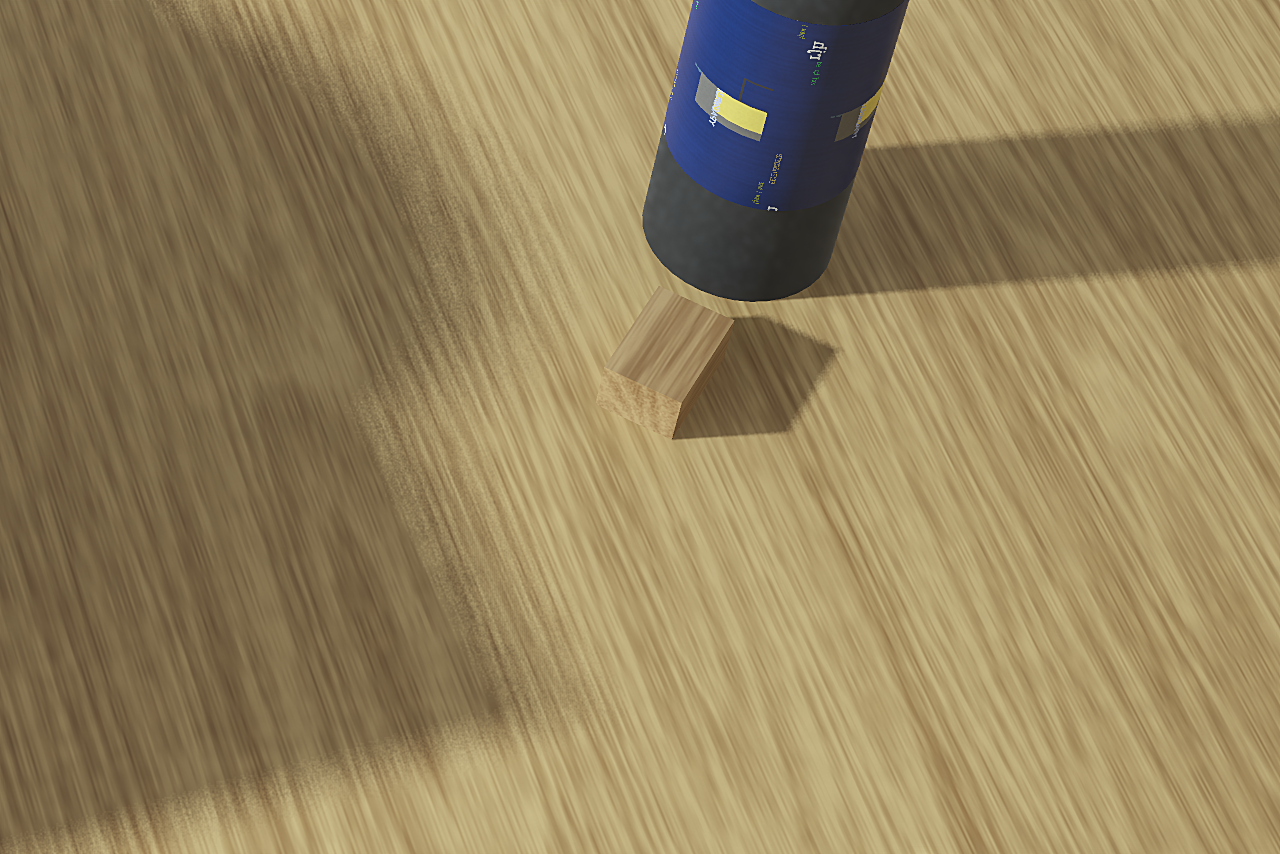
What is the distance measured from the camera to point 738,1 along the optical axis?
3.298ft

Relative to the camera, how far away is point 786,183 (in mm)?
1048

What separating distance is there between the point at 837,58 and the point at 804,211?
6.4 centimetres

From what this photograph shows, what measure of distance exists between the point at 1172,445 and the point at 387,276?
0.790 feet

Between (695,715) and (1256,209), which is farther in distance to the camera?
(1256,209)

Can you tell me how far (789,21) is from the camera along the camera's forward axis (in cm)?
100.0

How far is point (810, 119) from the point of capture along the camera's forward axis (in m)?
1.03

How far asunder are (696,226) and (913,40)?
0.14 m

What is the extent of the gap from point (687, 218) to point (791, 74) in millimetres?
73

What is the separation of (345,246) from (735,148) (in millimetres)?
123

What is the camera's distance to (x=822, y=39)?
1004mm

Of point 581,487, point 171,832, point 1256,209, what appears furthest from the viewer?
point 1256,209

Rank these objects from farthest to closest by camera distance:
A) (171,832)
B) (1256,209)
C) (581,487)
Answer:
(1256,209), (581,487), (171,832)

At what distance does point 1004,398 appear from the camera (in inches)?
42.43

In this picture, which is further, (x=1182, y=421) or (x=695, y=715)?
(x=1182, y=421)

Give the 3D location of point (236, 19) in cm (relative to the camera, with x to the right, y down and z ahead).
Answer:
(-12.7, -12.8, 112.9)

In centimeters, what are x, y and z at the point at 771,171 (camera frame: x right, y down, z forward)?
(3.8, -7.4, 104.3)

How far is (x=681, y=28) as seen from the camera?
1.16m

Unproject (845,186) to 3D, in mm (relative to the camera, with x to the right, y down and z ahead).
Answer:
(61, -72, 1066)

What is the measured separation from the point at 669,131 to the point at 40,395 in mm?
201

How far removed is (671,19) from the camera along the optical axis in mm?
1163

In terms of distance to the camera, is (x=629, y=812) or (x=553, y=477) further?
(x=553, y=477)

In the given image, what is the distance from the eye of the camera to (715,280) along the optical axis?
3.545ft
